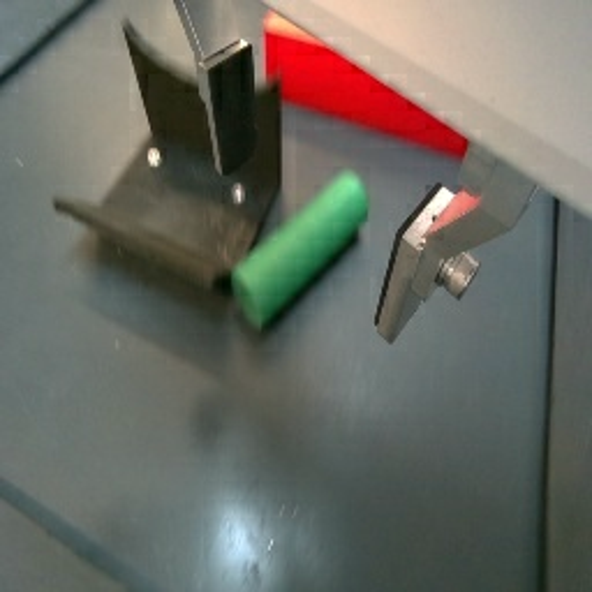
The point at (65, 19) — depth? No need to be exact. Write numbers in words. Thirty-eight centimetres
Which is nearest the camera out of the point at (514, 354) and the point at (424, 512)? The point at (424, 512)
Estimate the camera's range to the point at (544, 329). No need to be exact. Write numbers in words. Twenty-four centimetres
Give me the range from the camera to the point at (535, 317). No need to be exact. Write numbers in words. Twenty-five centimetres
